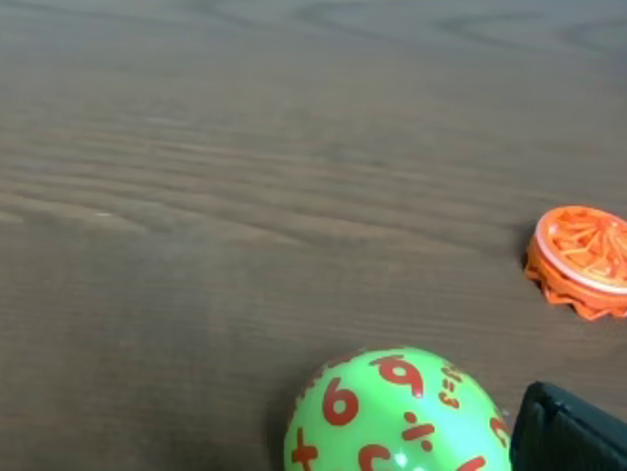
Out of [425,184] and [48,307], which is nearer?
[48,307]

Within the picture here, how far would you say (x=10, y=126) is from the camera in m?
0.33

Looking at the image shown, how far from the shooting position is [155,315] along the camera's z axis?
0.26 meters

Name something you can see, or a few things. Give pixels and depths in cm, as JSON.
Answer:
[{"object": "green ball", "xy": [397, 460], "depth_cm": 16.5}]

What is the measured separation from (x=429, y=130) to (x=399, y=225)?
0.301ft

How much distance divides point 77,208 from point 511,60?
332 millimetres

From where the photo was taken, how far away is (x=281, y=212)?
1.030 feet

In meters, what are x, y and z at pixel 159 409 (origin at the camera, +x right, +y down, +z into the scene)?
(-0.058, 0.064, 0.227)

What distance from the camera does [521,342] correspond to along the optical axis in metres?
0.28

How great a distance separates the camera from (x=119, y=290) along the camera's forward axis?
26.1cm

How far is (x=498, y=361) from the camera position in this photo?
272 mm

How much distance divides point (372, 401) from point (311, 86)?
27.1 cm

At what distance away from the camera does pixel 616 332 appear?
29.5 cm

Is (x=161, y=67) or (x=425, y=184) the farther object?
(x=161, y=67)

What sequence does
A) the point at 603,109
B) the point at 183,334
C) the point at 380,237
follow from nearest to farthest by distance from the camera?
the point at 183,334 < the point at 380,237 < the point at 603,109

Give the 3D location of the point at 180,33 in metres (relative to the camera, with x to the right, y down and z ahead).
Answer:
(-0.096, -0.146, 0.430)

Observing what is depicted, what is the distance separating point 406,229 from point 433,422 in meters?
0.16

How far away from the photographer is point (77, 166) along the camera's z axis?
0.31m
